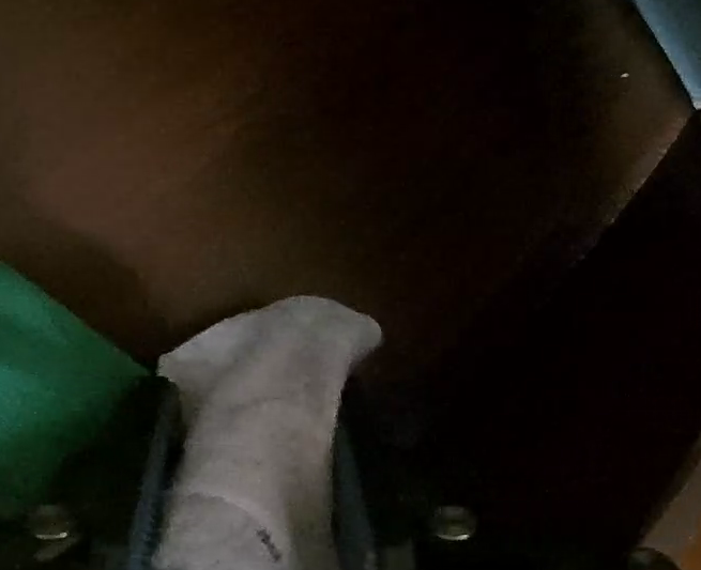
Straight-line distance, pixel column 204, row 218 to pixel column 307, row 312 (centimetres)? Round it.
3
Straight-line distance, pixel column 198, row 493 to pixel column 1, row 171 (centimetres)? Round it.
7
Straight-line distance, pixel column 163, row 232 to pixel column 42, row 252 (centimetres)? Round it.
2
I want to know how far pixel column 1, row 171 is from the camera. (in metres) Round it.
0.11
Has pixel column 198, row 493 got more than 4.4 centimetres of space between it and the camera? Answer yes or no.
Yes
